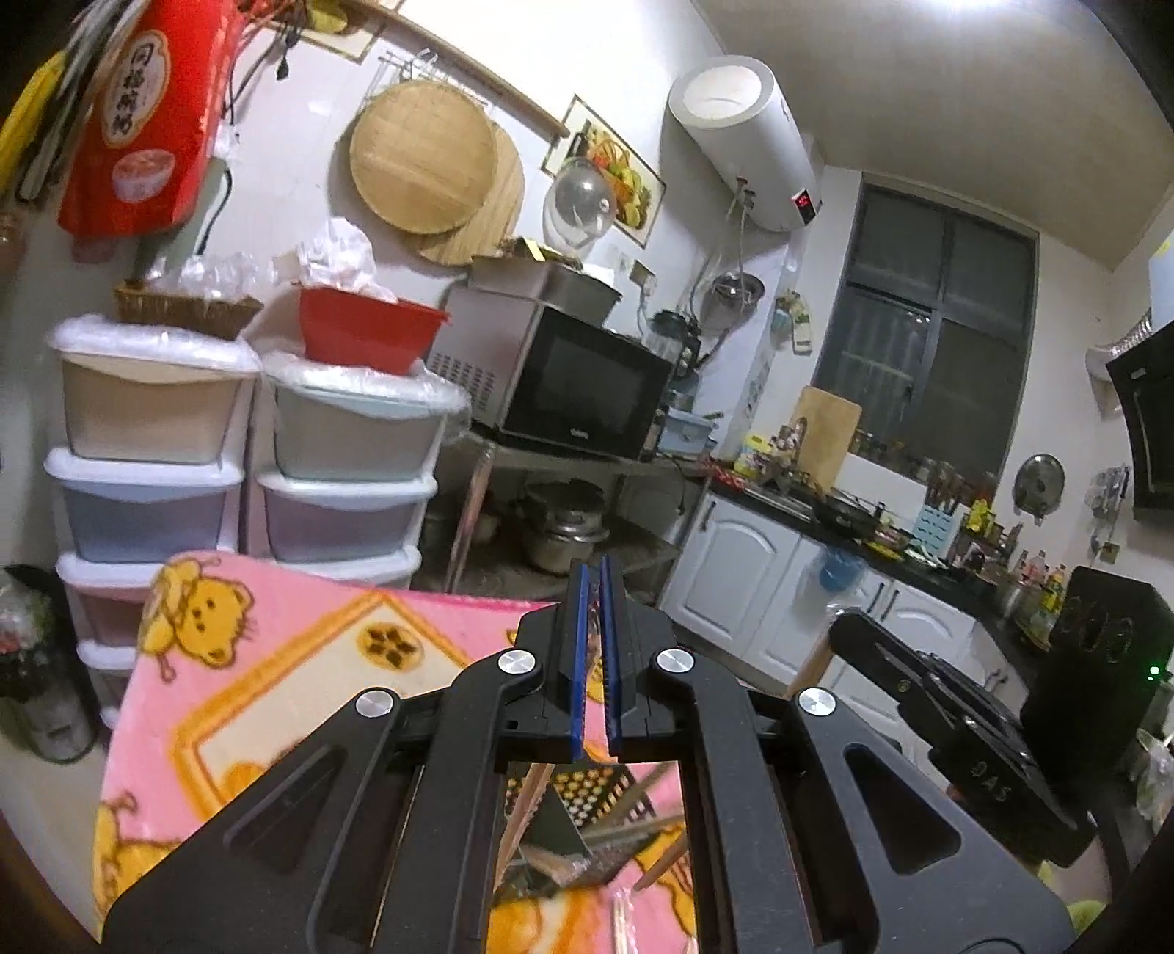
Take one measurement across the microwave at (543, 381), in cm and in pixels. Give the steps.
Actual size ≈ 26.1 cm
Edge pixels: (524, 440), (567, 314)
Apparent size = √((567 − 524)² + (440 − 314)²) = 133 px
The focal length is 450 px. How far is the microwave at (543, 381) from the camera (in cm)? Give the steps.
Distance from the camera = focal length × actual size / apparent size = 450 × 26.1 / 133 = 88.3 cm
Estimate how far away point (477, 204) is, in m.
0.925
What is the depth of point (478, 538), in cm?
118.8
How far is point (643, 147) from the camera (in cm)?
129.6
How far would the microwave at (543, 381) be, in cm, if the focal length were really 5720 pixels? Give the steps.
Distance from the camera = focal length × actual size / apparent size = 5720 × 26.1 / 133 = 1122.5 cm
